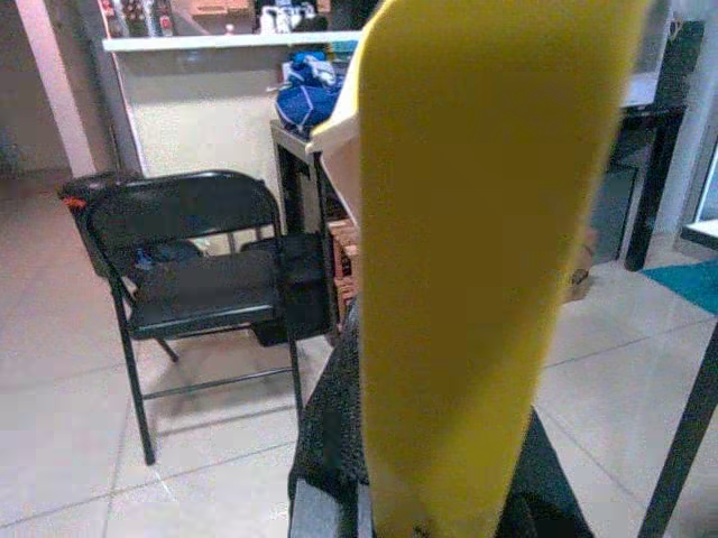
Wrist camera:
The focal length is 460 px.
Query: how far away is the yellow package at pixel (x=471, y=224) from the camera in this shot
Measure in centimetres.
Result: 5.8 cm
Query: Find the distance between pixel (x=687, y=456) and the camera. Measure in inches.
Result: 25.1 in
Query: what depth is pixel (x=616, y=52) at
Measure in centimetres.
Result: 5.7 cm
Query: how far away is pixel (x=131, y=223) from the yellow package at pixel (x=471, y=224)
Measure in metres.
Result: 1.026 m
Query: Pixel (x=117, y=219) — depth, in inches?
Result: 37.1 in
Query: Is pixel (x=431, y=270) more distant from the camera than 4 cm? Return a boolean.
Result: true
